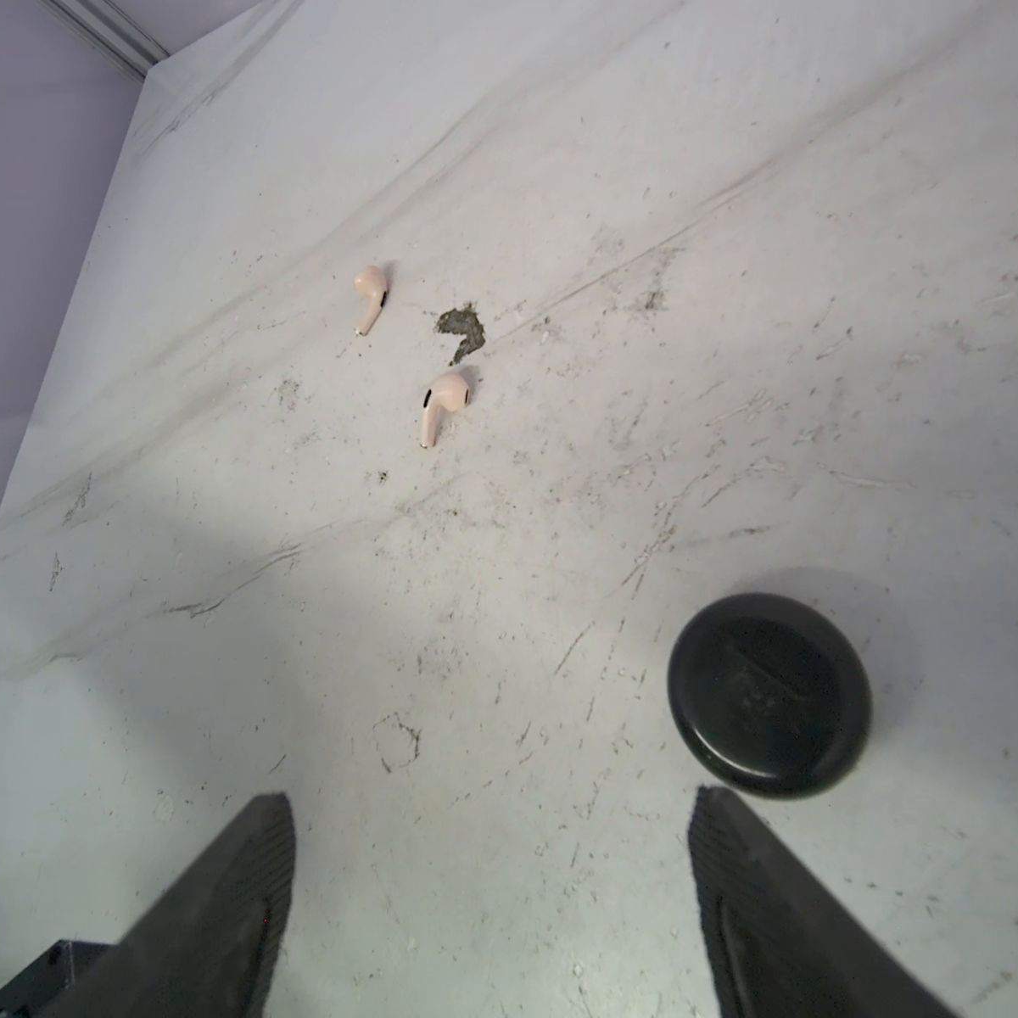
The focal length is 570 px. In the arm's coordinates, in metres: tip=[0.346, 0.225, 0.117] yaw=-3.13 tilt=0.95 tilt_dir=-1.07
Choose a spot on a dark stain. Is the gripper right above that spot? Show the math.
Dark stain: pixel (457, 323)
Going straight down, the gripper lands at: (668, 776)
Offset right in the picture ≈ -0.076 m
Offset up in the picture ≈ 0.176 m
Picture right, in the arm's axes = (cos(yaw), sin(yaw)) = (cos(-3.13), sin(-3.13)) = (-1.000, -0.012)
Picture up, in the arm's axes = (-sin(yaw), cos(yaw)) = (0.012, -1.000)
Move = offset right × picture right + offset up × picture up = -0.076 × (-1.000, -0.012) + 0.176 × (0.012, -1.000) = (0.078, -0.175) m
Goal = tip + move = (0.346, 0.225) + (0.078, -0.175) = (0.424, 0.050) m
Distance to move = √(0.078² + (-0.175)²) = 0.192 m
Lined up (within 0.02 m)? 0.192 ≥ 0.02, so no
